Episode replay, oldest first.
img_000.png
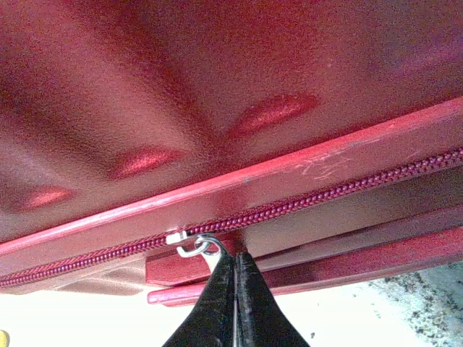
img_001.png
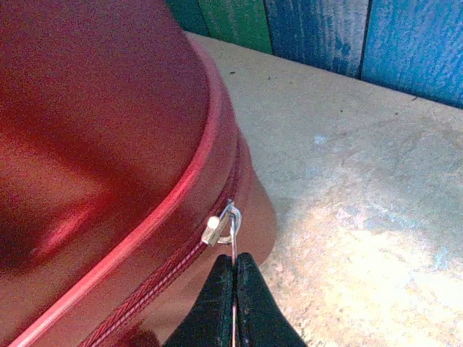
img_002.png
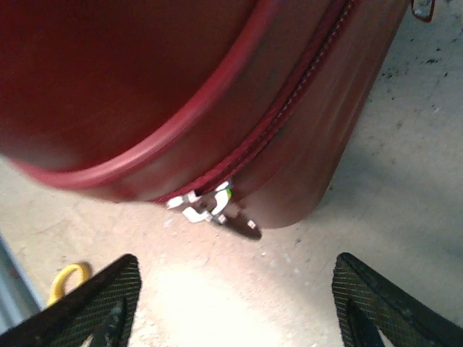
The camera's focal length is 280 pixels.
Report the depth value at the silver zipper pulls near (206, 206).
About 6.6 cm.
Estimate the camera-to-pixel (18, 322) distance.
It's about 25.9 cm away.
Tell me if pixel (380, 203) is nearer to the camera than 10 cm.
no
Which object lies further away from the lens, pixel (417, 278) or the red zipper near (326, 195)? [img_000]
pixel (417, 278)
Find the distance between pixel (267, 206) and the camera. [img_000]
About 8.5 cm from the camera.
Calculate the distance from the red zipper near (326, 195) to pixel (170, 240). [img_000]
Close to 5.0 cm.
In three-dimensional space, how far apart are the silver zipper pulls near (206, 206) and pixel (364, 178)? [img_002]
It's about 13.6 cm.
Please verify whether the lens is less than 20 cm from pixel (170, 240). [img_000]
yes
